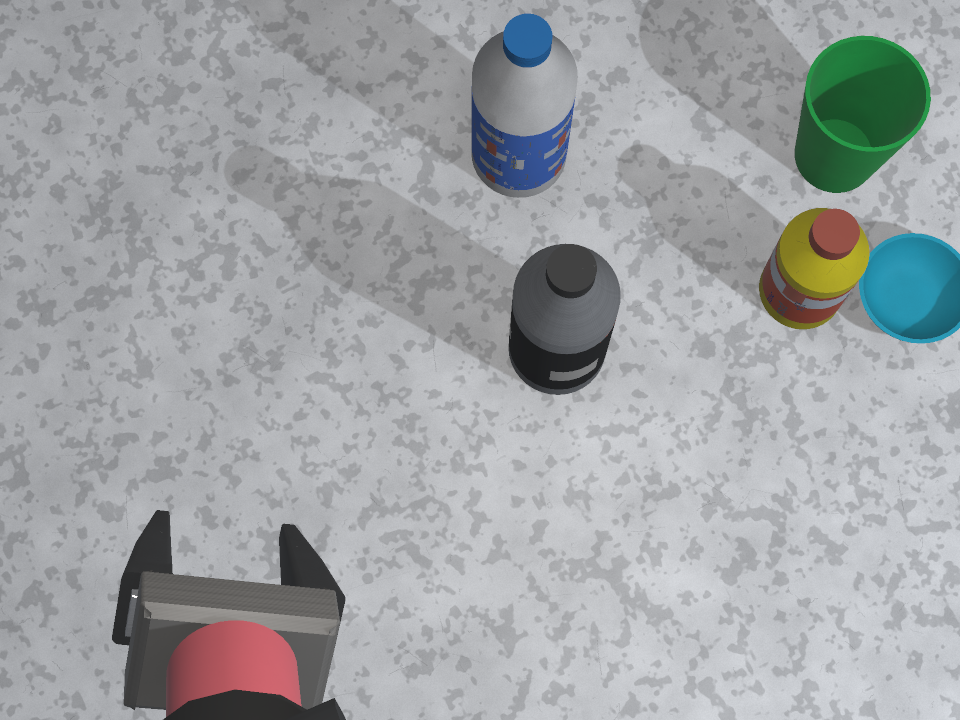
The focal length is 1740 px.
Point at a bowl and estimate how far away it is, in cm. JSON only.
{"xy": [913, 288], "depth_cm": 121.3}
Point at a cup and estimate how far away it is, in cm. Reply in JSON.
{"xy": [858, 110], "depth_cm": 122.7}
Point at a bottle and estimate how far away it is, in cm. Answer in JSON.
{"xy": [562, 318], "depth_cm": 106.2}
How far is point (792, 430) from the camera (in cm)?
118.9
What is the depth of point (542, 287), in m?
1.058
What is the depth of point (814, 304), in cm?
115.2
